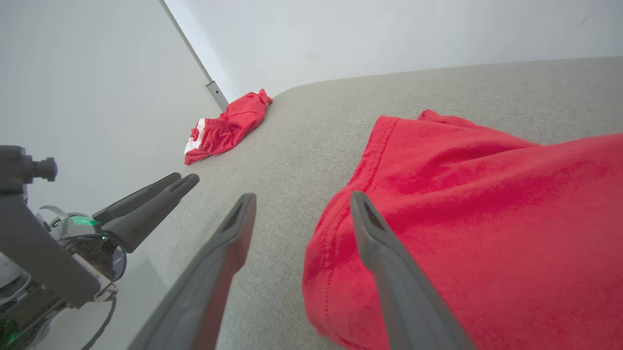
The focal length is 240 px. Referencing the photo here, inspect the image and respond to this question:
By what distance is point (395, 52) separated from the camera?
0.56m

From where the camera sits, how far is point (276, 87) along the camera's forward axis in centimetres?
90.7

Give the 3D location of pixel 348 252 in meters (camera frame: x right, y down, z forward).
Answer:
(0.022, 0.036, 0.147)

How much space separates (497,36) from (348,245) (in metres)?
0.53

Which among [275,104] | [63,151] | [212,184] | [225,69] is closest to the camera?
[212,184]

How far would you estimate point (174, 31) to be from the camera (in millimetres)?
916

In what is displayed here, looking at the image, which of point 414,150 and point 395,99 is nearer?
point 414,150

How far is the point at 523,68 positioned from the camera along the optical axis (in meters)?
0.26

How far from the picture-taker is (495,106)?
22.9 centimetres

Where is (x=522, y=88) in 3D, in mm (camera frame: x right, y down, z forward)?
(212, -106, 234)

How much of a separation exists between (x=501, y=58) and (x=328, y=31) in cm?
40.7

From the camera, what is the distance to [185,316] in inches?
2.27

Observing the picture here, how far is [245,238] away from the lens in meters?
0.09

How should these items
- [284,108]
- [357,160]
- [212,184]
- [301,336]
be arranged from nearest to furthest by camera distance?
[301,336], [357,160], [212,184], [284,108]

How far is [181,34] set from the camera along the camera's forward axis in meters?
0.93

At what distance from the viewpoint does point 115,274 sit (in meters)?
0.17

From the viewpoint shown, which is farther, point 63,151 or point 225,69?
point 225,69

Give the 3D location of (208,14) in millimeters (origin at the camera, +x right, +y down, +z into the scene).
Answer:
(-387, -662, 864)

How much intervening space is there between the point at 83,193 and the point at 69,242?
0.93 meters

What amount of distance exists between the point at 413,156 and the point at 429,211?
0.05m

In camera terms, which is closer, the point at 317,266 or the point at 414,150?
the point at 317,266

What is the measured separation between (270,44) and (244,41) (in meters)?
0.13

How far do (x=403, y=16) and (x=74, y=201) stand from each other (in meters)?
1.15
